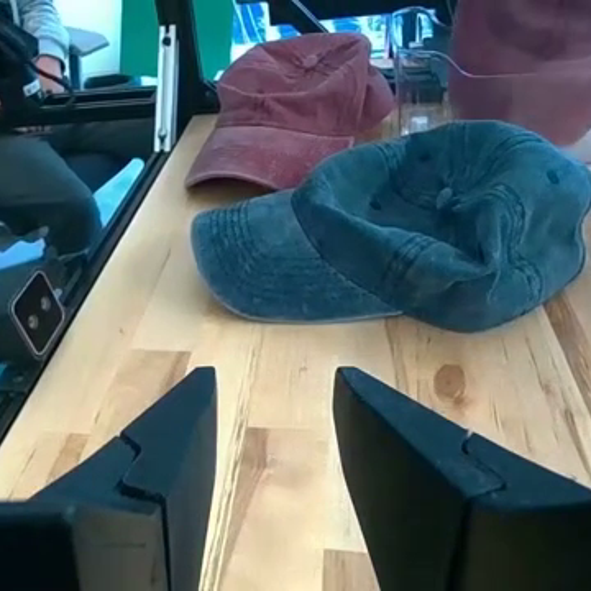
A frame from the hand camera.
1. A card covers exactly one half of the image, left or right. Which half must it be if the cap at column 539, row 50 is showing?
left
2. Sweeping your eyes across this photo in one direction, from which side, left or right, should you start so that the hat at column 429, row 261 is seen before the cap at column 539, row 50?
left
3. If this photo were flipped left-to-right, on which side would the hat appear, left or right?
left
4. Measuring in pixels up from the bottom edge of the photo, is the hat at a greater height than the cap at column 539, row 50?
no
